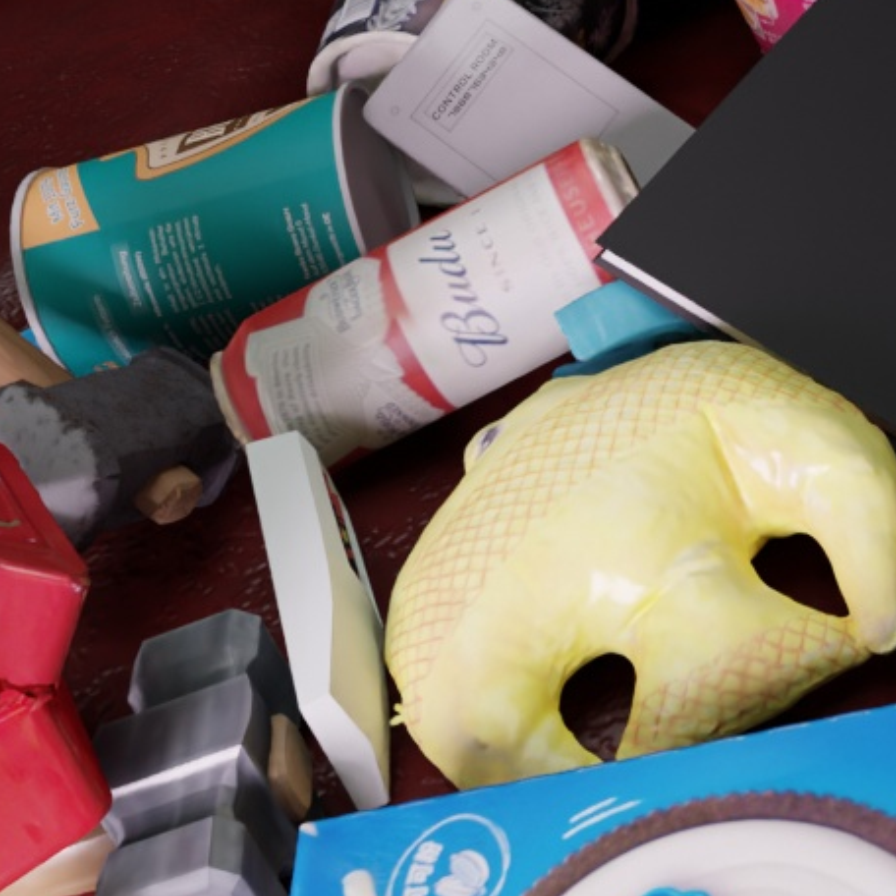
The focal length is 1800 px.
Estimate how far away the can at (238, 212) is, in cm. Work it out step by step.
Opposite edges: (19, 294), (412, 186)
Real size: about 17.0 cm
Size in the image = sqrt((412 - 19)^2 + (294 - 186)^2) = 408 px
Distance = focal length * real size / size in the image = 1800 * 17.0 / 408 = 75.0 cm
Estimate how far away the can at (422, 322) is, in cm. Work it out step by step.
Opposite edges: (221, 409), (637, 187)
Real size: about 17.3 cm
Size in the image = sqrt((637 - 221)^2 + (409 - 187)^2) = 472 px
Distance = focal length * real size / size in the image = 1800 * 17.3 / 472 = 66.0 cm
